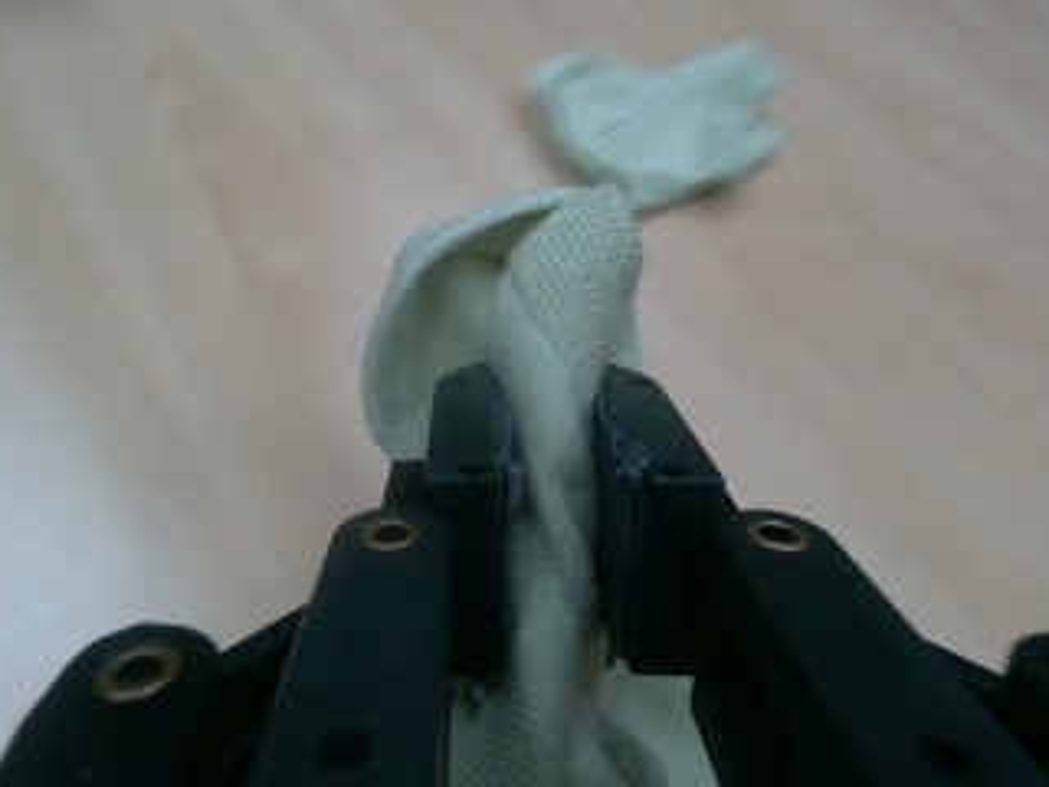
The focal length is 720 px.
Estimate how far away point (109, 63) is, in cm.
25.7
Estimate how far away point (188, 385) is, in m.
0.19
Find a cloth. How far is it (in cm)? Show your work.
Location: (663, 132)
Edge pixels: (548, 137), (761, 121)
Apparent span = sqrt((761 - 548)**2 + (137 - 121)**2) = 214 px
Physical span ~ 8.3 cm
Distance from the camera = focal length * physical span / apparent span = 720 * 8.3 / 214 = 27.9 cm
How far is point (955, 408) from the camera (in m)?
0.23
